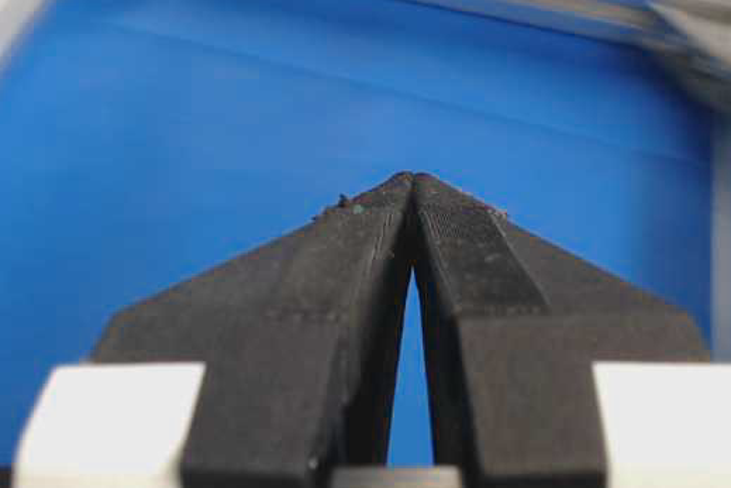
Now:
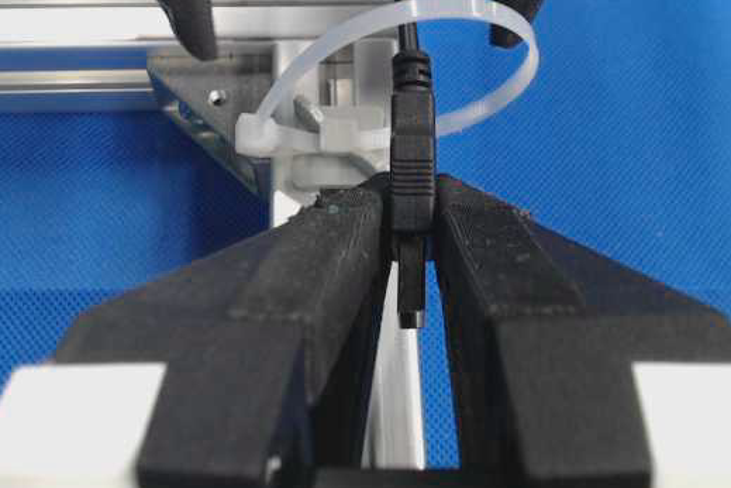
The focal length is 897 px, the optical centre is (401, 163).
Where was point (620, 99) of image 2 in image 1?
out of view
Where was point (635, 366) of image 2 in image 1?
on the gripper
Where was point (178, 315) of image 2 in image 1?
on the gripper
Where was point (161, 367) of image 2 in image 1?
on the gripper
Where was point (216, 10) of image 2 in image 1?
out of view
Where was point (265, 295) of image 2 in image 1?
on the gripper
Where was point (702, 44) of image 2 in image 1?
out of view
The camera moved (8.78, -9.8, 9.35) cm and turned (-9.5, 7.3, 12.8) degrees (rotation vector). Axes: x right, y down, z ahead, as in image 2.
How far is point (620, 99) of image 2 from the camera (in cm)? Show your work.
In image 1: out of view, so can't triangulate
Depth by eye ≈ 24.7 cm
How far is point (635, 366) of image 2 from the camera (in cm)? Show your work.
In image 1: it moves with the camera, so can't triangulate
Depth by eye ≈ 6.8 cm
